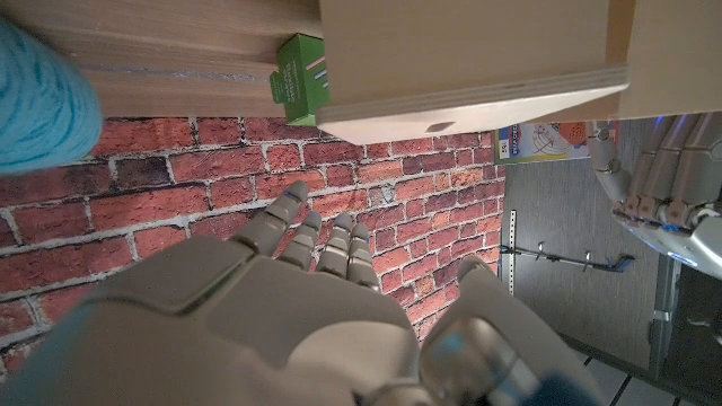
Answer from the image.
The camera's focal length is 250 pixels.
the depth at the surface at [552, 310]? Approx. 2169 millimeters.
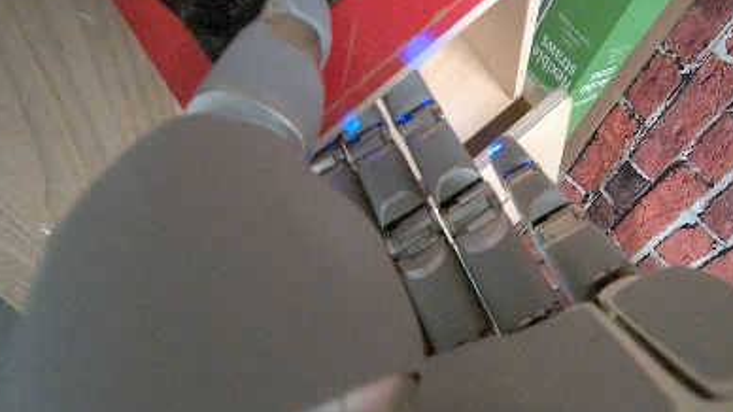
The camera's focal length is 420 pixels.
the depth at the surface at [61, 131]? Approx. 214 millimeters.
